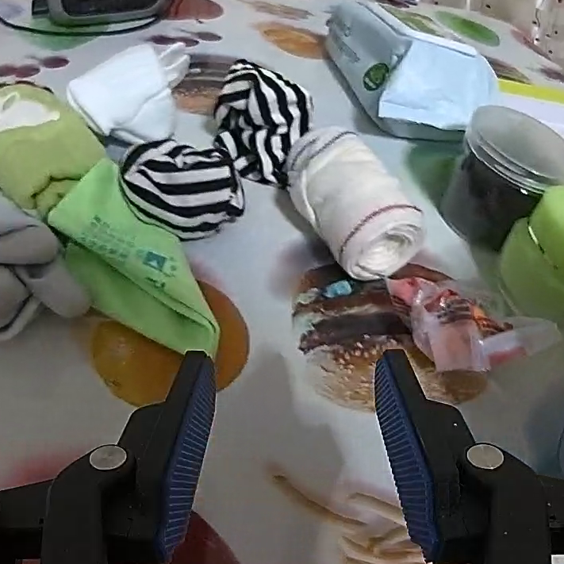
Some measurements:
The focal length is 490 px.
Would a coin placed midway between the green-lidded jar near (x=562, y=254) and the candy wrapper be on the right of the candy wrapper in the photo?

Yes.

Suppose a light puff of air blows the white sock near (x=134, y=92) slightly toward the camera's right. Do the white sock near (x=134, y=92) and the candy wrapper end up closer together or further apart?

Closer together.

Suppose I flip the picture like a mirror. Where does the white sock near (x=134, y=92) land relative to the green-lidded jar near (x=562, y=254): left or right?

Right.

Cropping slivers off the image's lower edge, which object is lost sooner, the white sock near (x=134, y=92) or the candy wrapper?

The candy wrapper.

